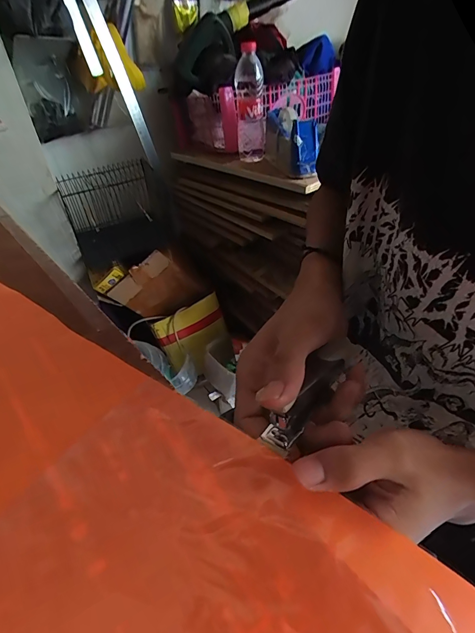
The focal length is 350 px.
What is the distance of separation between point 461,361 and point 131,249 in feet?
3.104

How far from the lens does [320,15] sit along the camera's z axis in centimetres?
91.6

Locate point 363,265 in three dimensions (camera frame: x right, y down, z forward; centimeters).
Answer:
(10.5, -4.2, 29.3)

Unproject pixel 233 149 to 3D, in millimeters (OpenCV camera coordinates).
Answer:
(-10, -408, 857)

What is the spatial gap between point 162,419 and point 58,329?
0.124 metres

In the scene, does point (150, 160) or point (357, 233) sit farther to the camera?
point (150, 160)

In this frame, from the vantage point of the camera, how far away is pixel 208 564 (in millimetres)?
160

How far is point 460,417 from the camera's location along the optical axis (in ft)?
0.852

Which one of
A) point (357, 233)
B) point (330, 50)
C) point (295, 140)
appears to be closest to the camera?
point (357, 233)

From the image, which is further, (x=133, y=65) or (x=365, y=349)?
(x=133, y=65)

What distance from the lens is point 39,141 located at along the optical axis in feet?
2.636

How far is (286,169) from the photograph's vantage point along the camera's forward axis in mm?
724

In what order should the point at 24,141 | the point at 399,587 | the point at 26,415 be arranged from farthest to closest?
the point at 24,141 > the point at 26,415 > the point at 399,587

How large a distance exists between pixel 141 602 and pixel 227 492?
58mm

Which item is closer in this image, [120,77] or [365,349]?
[365,349]

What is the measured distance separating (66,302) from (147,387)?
0.126 metres

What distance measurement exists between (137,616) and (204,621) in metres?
0.028

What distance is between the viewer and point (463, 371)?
234mm

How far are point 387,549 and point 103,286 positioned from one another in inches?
34.45

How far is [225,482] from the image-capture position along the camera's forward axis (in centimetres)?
18.7

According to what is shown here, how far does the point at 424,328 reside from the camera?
0.235m

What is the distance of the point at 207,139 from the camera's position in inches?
36.24

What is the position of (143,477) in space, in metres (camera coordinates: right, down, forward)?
(-0.051, 0.087, 0.190)
